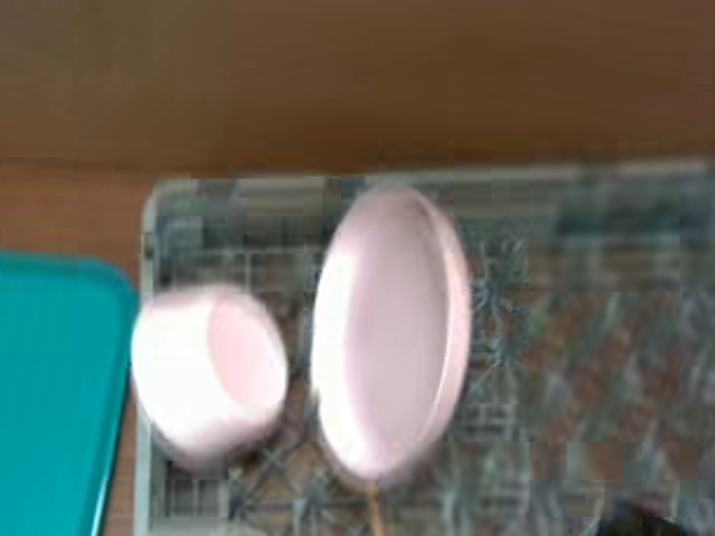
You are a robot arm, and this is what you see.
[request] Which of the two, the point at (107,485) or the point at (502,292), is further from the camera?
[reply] The point at (502,292).
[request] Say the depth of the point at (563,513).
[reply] About 22 inches.
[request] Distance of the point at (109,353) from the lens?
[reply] About 23 inches.
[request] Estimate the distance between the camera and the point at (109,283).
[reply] About 24 inches.
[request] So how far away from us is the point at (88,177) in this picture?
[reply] About 27 inches.
